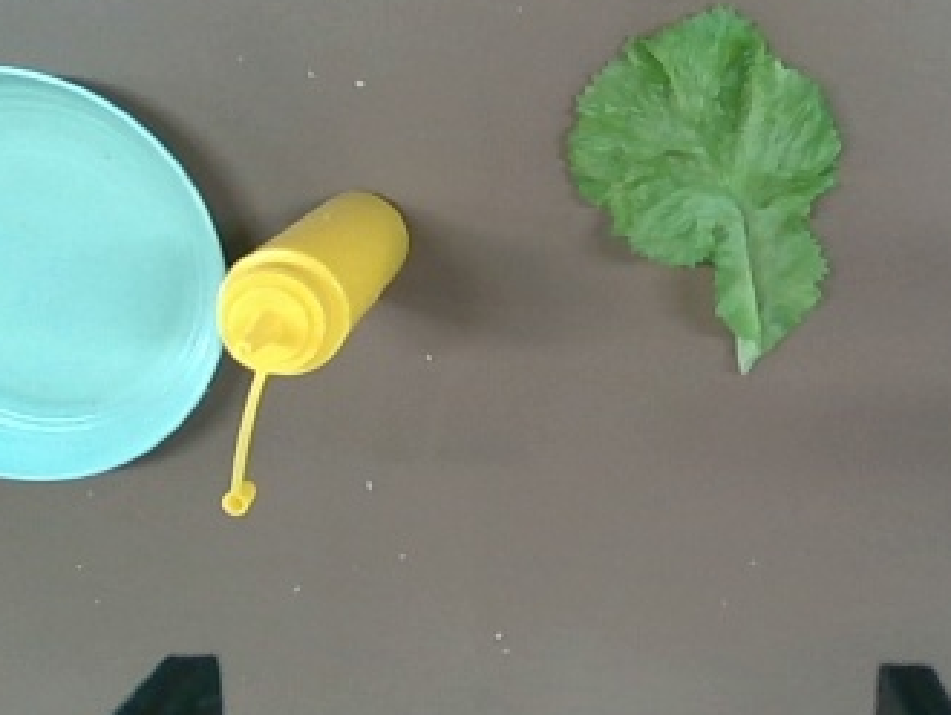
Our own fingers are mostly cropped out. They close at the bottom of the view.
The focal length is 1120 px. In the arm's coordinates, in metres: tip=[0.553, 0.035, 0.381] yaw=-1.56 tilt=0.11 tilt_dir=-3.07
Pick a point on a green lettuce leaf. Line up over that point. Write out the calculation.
Green lettuce leaf: pixel (704, 142)
Going straight down, the gripper lands at: (596, 233)
Gap right in the image ≈ 0.051 m
Gap up in the image ≈ 0.043 m
Image right, in the arm's axes = (cos(yaw), sin(yaw)) = (cos(-1.56), sin(-1.56)) = (0.011, -1.000)
Image up, in the arm's axes = (-sin(yaw), cos(yaw)) = (1.000, 0.011)
Move = gap right × image right + gap up × image up = 0.051 × (0.011, -1.000) + 0.043 × (1.000, 0.011) = (0.044, -0.051) m
Target = tip + move = (0.553, 0.035) + (0.044, -0.051) = (0.597, -0.016) m
Distance to move = √(0.044² + (-0.051)²) = 0.067 m
Lined up before moving (within 0.02 m)? 0.067 ≥ 0.02, so no
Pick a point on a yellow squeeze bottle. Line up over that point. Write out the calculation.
Yellow squeeze bottle: pixel (295, 295)
Going straight down, the gripper lands at: (596, 233)
Gap right in the image ≈ -0.102 m
Gap up in the image ≈ 0.007 m, after correcting for the viewing angle (in raw pixels, the point is below the landing spot)
Image right, in the arm's axes = (cos(yaw), sin(yaw)) = (cos(-1.56), sin(-1.56)) = (0.011, -1.000)
Image up, in the arm's axes = (-sin(yaw), cos(yaw)) = (1.000, 0.011)
Move = gap right × image right + gap up × image up = -0.102 × (0.011, -1.000) + 0.007 × (1.000, 0.011) = (0.006, 0.102) m
Target = tip + move = (0.553, 0.035) + (0.006, 0.102) = (0.559, 0.137) m
Distance to move = √(0.006² + 0.102²) = 0.102 m
Lined up before moving (within 0.02 m)? 0.102 ≥ 0.02, so no
